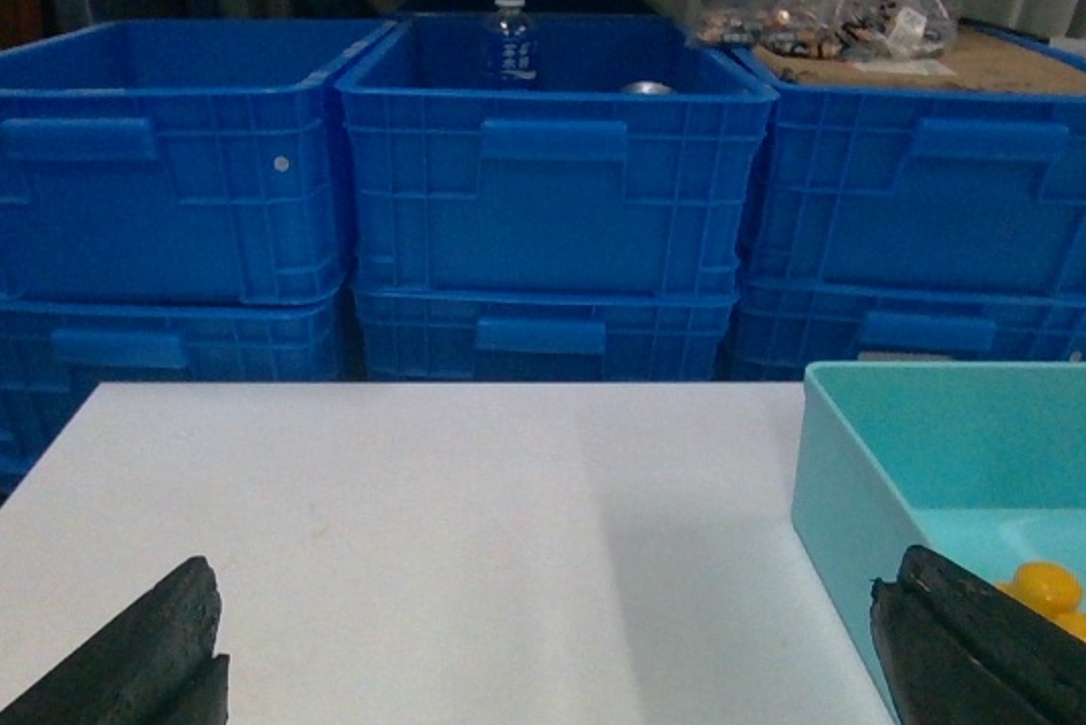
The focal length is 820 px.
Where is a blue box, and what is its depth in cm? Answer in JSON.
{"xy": [439, 334], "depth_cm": 67.3}
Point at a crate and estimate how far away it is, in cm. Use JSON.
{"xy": [138, 160], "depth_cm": 56.0}
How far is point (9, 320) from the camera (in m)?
0.631
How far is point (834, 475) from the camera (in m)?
0.416
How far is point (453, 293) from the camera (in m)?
0.653
